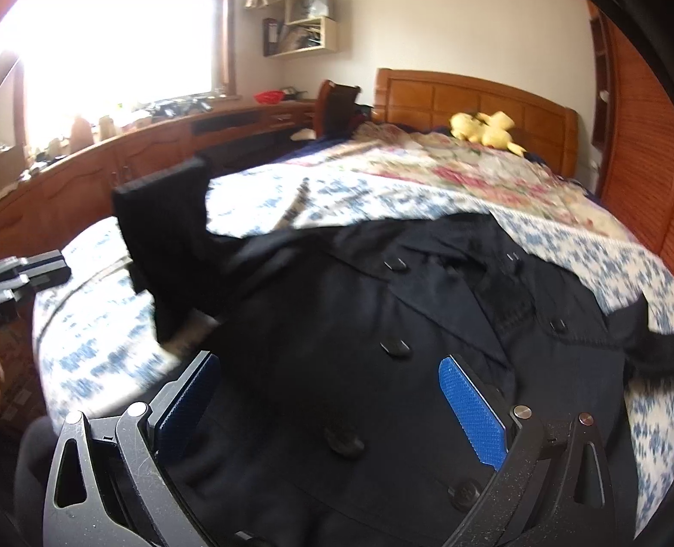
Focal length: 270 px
Give an estimate of the distance between point 194,113 and the sleeve at 169,234. Give it in cm. -> 136.4
Give an estimate of the distance between point 339,238 and point 259,158. Give it in cm. -> 126.7
Give an estimate of the distance between point 503,276 and point 490,255. Give it in cm. -> 7.3
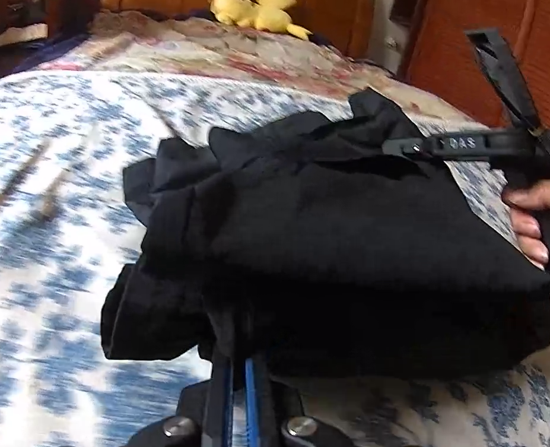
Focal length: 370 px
Give an estimate of the distance between point 492,215 and the yellow plush toy at 260,13. Give it in cm. -> 149.2
Give an estimate of the distance between point 499,58 and point 298,33. Give it in cm. -> 158.7
Give an estimate of the distance between point 72,323 and point 29,358. Give it in cm. -> 3.4
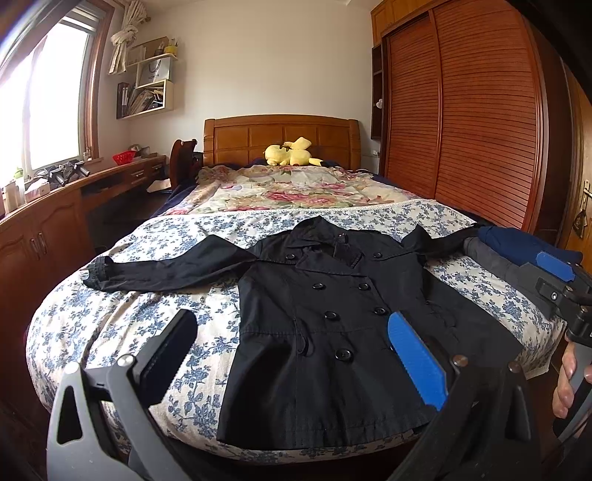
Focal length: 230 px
Give an estimate of the distance between the black double-breasted coat at 326,326 and the yellow plush toy at 291,152. Give it in cm. -> 171.5
Give an estimate of the distance between point 344,350 and the wooden wardrobe at 463,111. Give it in cm. -> 127.7
Give an estimate of the distance between the blue-flowered bedspread at 111,326 and point 291,281. Give it in cm. -> 39.3
